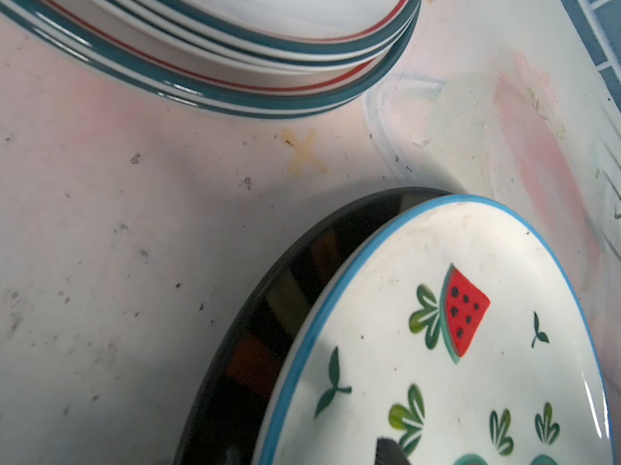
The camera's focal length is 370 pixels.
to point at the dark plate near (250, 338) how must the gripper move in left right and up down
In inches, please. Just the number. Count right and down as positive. (-0.6, -0.8)
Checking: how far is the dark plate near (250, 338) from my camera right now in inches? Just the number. 4.0
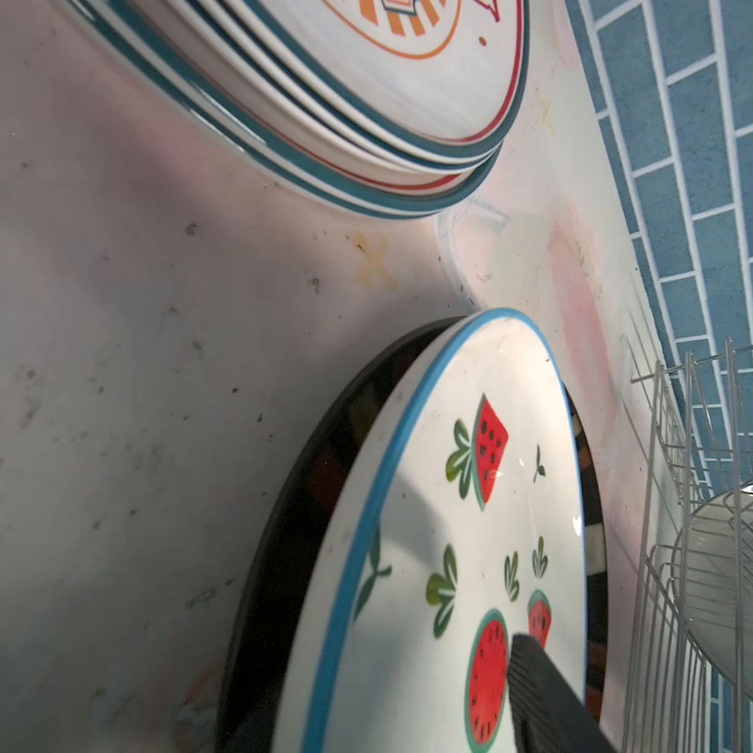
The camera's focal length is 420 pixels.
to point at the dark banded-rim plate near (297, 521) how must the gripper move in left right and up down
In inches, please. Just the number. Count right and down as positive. (-1.0, -1.0)
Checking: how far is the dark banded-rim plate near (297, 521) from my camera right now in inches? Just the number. 3.7
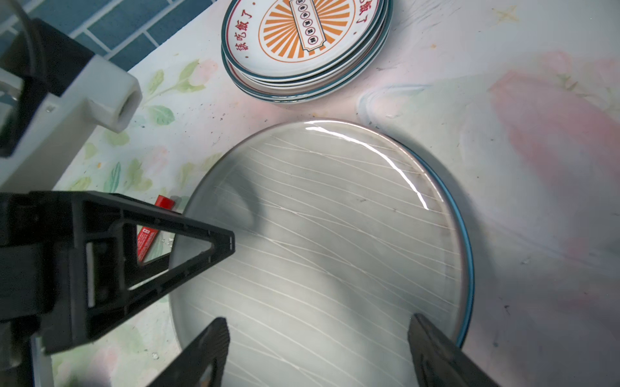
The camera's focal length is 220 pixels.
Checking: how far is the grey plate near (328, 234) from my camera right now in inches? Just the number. 7.4
